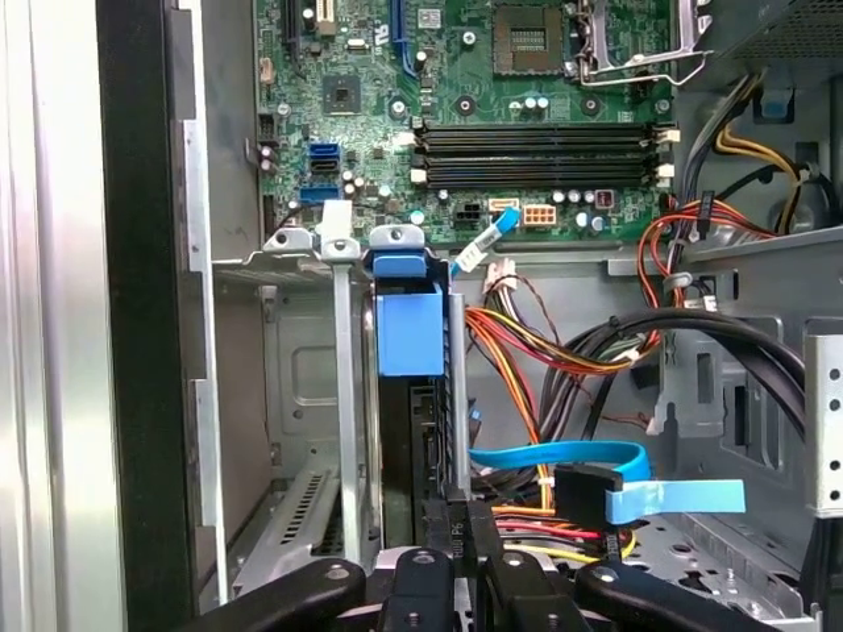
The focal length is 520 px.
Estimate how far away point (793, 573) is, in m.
0.21
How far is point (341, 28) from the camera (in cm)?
30.4
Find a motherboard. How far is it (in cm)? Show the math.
Position in the image: (437, 112)
Endpoints: (258, 123), (668, 123)
Size in the image = 668 − 258 = 410 px
Real size ≈ 23.8 cm
Depth = focal length × real size ÷ size in the image = 520 × 23.8 ÷ 410 = 30.2 cm
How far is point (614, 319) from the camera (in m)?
0.27
